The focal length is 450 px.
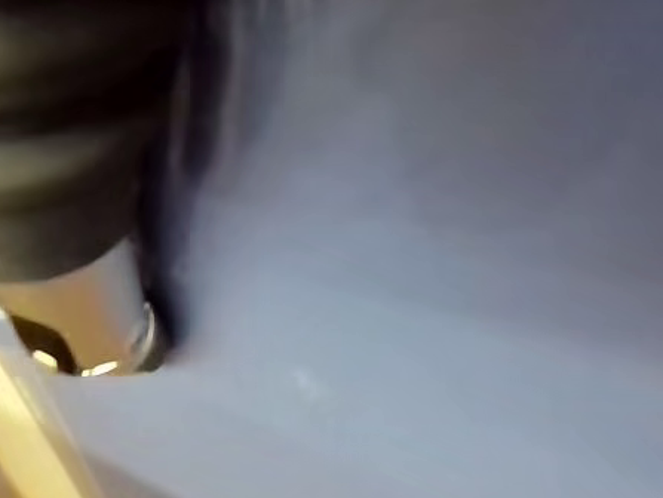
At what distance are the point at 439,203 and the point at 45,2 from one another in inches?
3.04

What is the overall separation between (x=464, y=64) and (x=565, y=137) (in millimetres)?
22

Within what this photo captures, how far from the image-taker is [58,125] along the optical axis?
0.057 meters

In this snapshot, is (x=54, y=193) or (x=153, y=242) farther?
(x=153, y=242)

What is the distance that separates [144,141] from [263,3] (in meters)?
0.029

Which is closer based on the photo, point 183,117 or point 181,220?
point 183,117

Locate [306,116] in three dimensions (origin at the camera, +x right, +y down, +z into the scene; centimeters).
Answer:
(-0.5, -2.3, 7.8)

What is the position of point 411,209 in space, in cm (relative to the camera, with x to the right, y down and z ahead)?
(1.7, -0.9, 10.1)

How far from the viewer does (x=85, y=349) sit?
98 millimetres

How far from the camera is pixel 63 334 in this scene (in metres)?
0.093

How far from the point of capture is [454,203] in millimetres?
96

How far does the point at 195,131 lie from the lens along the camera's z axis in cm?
7.6

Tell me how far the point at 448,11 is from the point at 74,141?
56 mm

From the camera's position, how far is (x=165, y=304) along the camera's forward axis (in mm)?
111

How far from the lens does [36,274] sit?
80mm

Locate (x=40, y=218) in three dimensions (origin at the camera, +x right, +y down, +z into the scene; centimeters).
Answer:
(-4.9, -0.5, 6.9)

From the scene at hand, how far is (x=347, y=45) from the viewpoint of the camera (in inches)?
2.56

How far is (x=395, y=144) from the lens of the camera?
88 millimetres

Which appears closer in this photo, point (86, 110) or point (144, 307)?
point (86, 110)

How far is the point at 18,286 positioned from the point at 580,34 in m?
0.106
